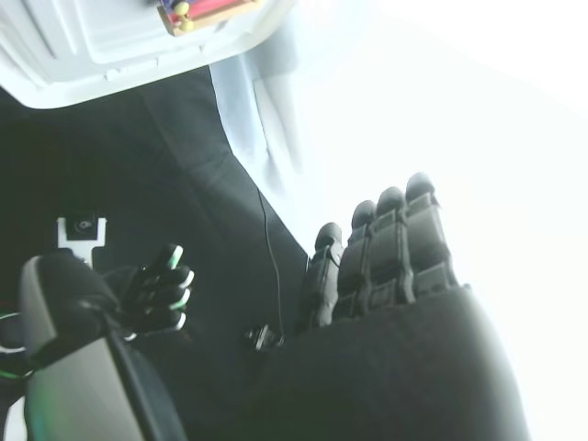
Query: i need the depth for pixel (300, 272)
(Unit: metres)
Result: Approximately 0.595 m.
